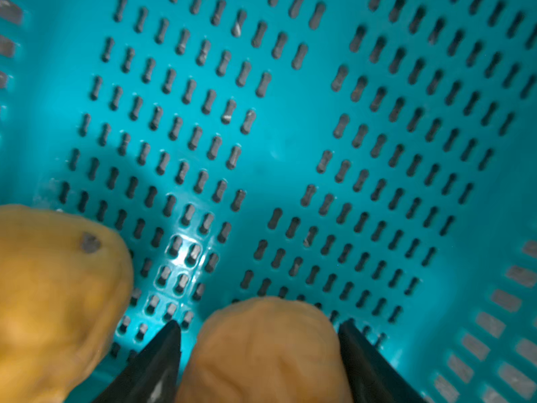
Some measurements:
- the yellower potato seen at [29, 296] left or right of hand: Left.
